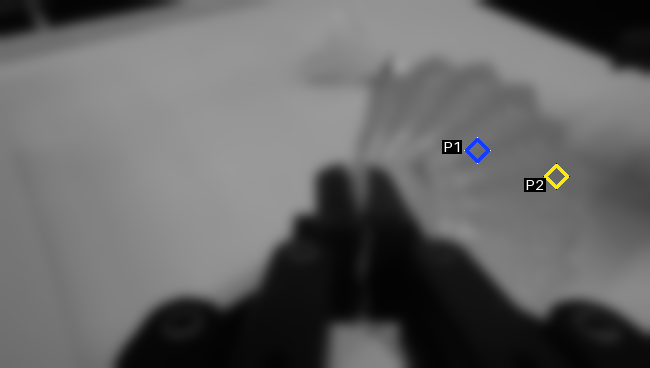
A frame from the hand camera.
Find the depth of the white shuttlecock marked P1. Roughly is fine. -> 15 cm
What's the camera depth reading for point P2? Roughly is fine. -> 13 cm
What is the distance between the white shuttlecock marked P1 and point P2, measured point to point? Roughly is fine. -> 3 cm
